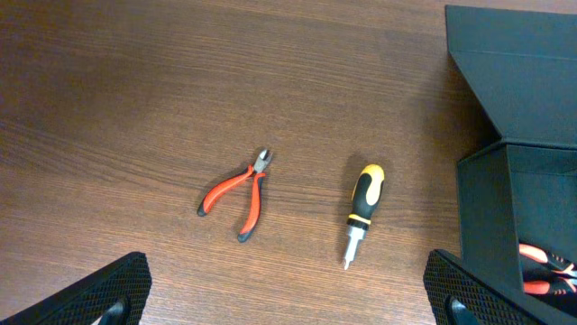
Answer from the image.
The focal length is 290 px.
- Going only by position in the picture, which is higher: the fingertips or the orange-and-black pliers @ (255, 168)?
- the orange-and-black pliers @ (255, 168)
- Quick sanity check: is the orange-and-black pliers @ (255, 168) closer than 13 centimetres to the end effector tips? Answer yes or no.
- no
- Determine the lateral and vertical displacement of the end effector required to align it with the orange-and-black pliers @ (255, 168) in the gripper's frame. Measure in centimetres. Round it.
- left: 4 centimetres and down: 9 centimetres
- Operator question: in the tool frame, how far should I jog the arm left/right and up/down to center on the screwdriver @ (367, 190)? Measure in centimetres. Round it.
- right: 9 centimetres and down: 10 centimetres
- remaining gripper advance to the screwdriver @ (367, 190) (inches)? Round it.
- 8 inches
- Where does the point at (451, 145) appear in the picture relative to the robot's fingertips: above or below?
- above
